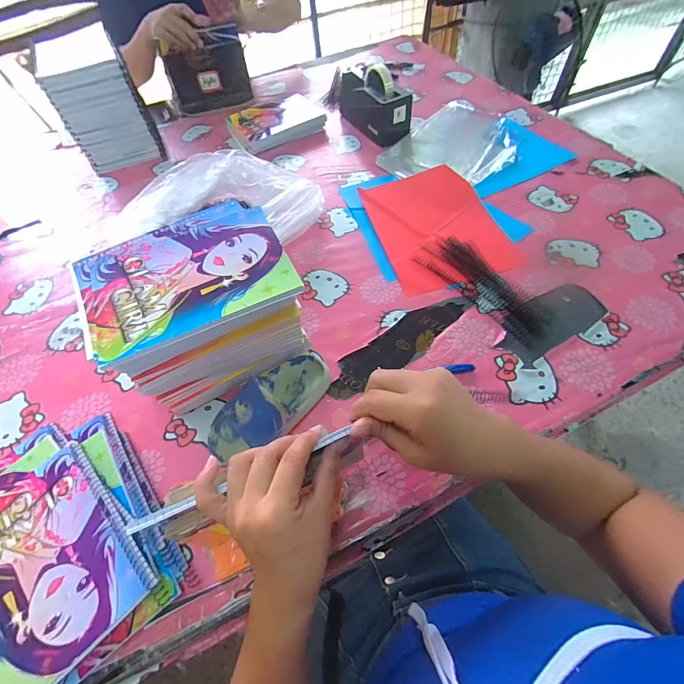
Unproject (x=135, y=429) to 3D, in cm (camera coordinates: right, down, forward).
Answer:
(-27.5, 11.6, 46.3)

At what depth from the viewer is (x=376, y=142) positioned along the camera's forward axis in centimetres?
79.1

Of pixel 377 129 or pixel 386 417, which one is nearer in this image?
pixel 386 417

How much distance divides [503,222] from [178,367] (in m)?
0.580

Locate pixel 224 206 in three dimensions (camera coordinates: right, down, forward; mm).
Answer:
(-144, -166, 427)

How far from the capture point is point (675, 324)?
49.0cm

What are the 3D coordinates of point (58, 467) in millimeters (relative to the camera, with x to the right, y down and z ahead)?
(-322, 143, 394)

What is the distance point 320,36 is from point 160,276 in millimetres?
1800

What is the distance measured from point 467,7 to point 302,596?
7.879 ft

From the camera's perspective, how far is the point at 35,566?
34.4 centimetres

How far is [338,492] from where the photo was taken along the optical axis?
389 mm

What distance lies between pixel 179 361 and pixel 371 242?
388mm

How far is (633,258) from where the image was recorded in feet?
1.872

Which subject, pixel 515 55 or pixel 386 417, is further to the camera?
pixel 515 55

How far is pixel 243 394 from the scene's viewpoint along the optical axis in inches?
16.83

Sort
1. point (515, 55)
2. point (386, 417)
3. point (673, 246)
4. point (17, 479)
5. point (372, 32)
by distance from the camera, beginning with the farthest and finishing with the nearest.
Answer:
point (372, 32) → point (515, 55) → point (673, 246) → point (17, 479) → point (386, 417)

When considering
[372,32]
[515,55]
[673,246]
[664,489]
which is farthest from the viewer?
[372,32]

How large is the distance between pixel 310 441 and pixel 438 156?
73.2 centimetres

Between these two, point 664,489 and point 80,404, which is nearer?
point 80,404

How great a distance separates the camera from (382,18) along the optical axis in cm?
164.5

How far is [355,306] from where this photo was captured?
556mm

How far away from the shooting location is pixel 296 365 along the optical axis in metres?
0.488

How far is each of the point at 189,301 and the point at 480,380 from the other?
370mm
